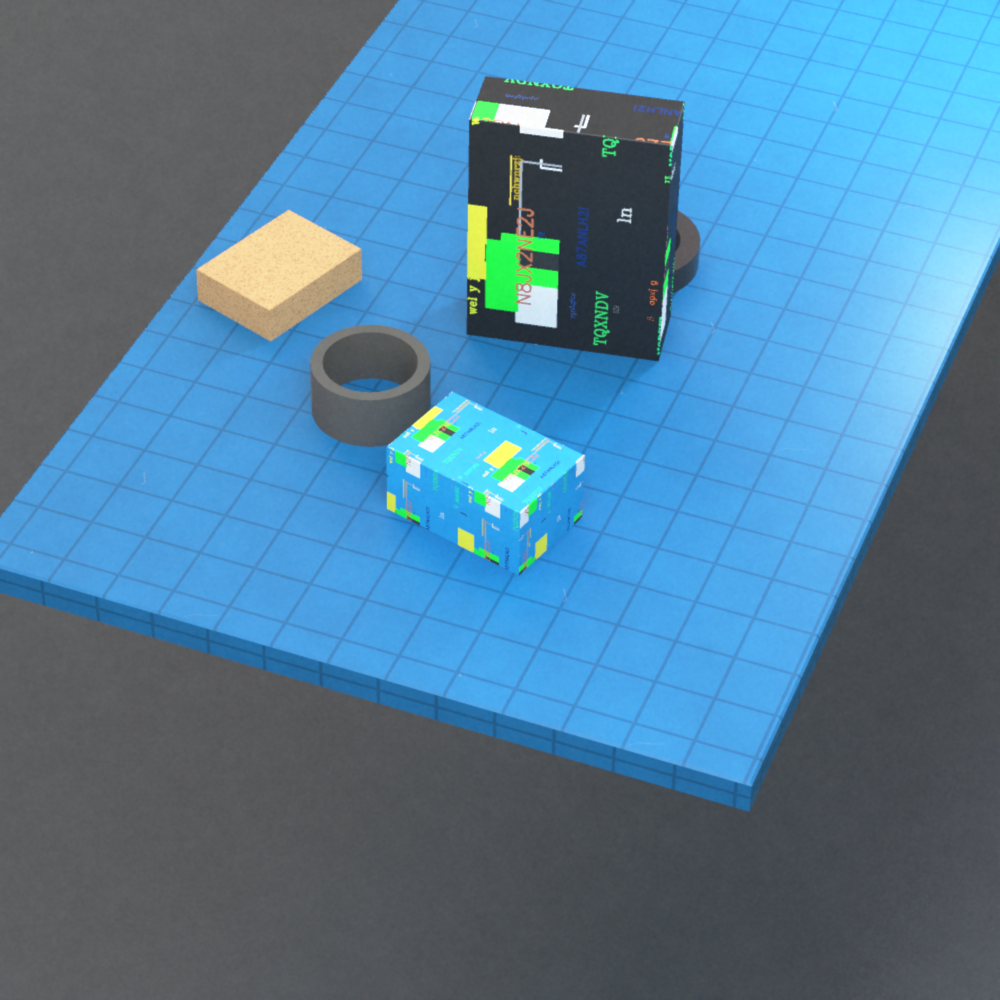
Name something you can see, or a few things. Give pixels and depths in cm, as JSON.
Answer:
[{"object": "box", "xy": [572, 217], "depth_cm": 251.6}]

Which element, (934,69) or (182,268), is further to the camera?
(182,268)

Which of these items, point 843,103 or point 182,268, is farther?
point 182,268

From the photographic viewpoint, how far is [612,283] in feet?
8.370

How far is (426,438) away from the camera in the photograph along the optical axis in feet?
7.930

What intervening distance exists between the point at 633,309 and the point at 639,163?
14.4cm

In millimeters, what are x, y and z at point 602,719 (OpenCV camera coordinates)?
(74, 159, 2285)

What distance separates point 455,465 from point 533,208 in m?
0.248

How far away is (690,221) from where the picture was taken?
2.700 metres

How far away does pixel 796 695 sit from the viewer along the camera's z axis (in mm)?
2323

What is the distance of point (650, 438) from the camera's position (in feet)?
8.273

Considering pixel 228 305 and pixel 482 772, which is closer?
pixel 228 305

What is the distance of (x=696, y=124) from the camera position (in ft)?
9.354

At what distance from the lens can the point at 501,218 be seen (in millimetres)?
2531

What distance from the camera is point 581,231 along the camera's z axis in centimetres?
252.3

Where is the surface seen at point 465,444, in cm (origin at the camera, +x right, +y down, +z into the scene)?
(-2.6, -4.2, 241.3)

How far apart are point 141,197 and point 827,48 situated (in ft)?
4.419

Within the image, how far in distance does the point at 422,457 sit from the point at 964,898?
1039 mm
